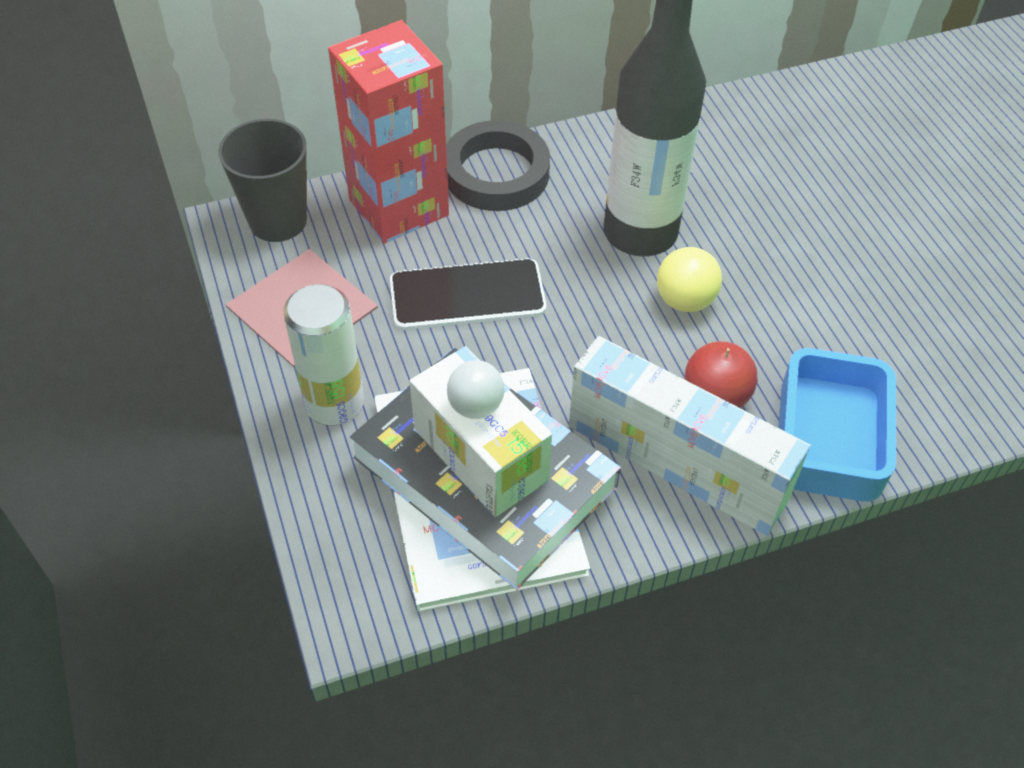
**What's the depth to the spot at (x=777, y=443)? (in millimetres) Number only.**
904

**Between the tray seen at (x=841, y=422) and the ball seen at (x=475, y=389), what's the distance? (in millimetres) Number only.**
362

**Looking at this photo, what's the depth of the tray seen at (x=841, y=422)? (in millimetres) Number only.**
1022

